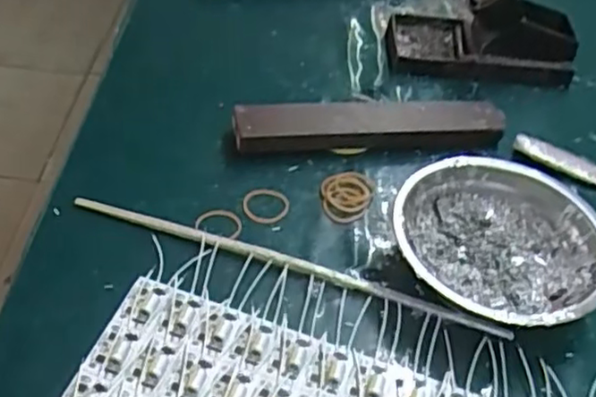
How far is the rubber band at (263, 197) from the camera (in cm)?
43.8
